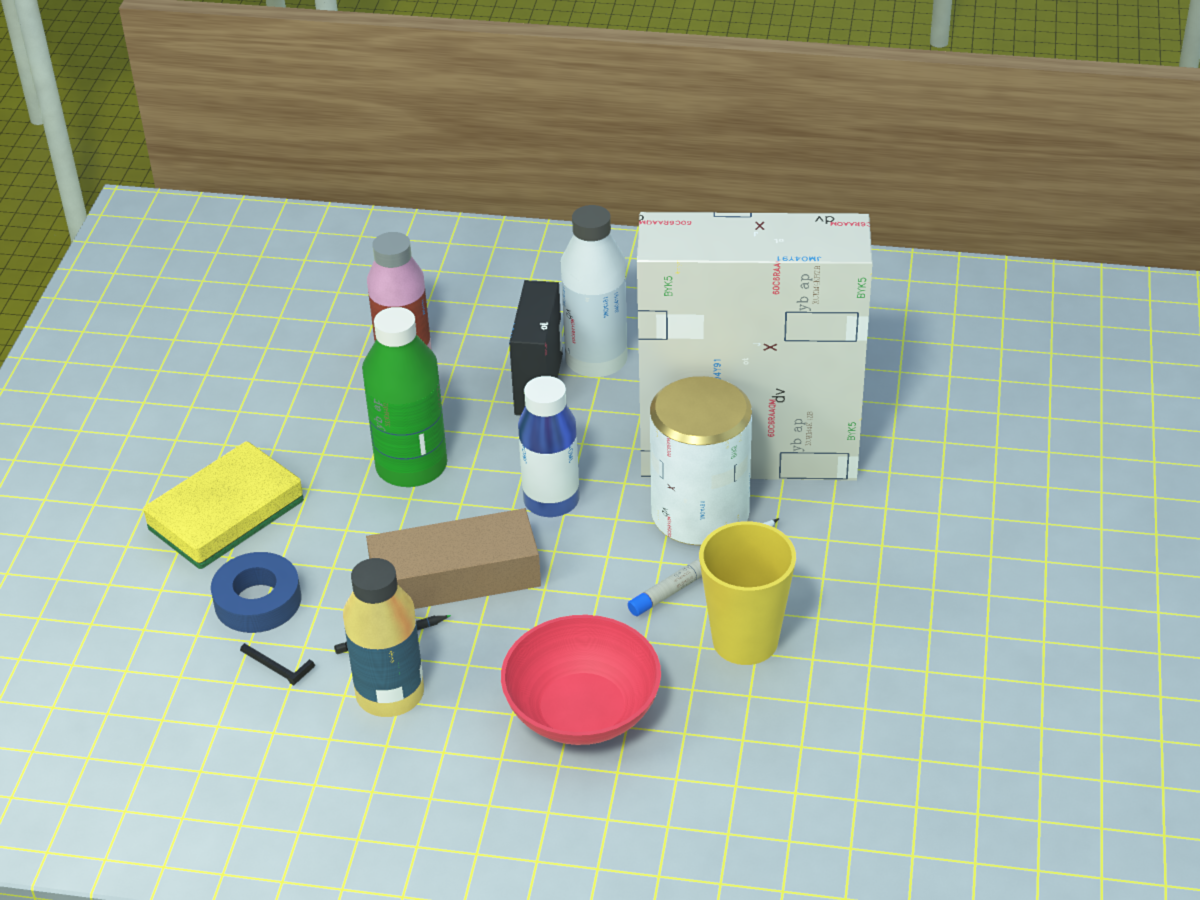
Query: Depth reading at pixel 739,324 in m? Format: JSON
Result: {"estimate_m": 1.57}
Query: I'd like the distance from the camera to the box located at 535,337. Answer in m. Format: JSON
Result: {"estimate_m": 1.69}
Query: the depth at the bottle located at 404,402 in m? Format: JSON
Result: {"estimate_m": 1.62}
